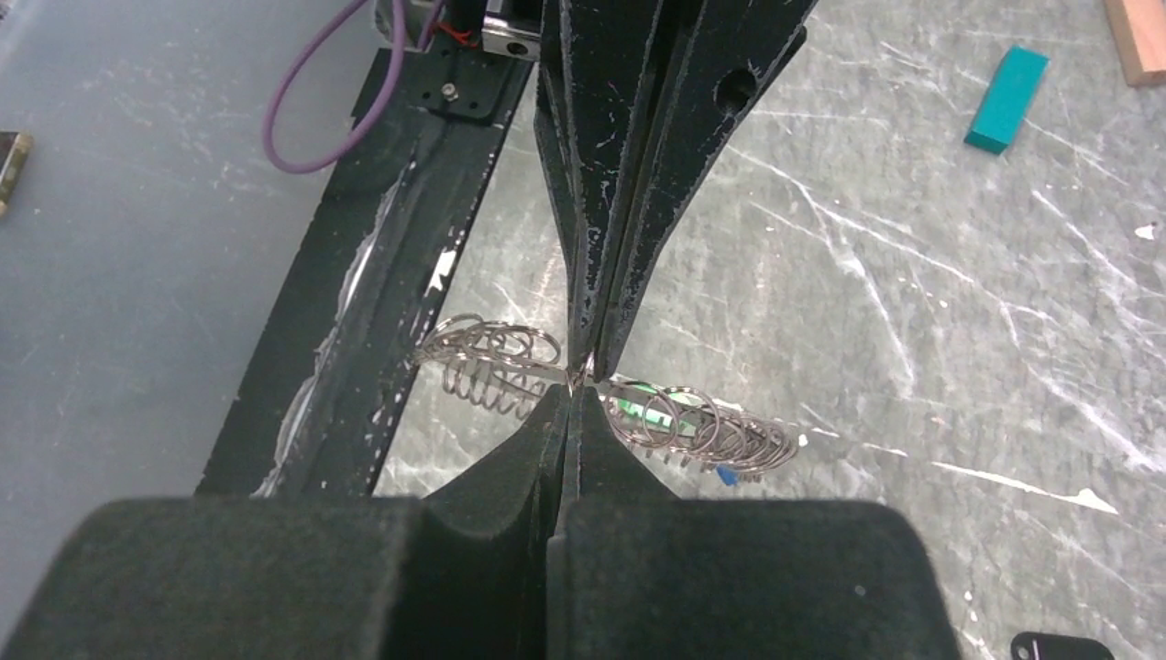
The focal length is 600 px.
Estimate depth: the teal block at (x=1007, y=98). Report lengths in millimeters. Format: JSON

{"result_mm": 401}

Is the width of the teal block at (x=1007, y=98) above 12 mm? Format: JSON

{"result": true}

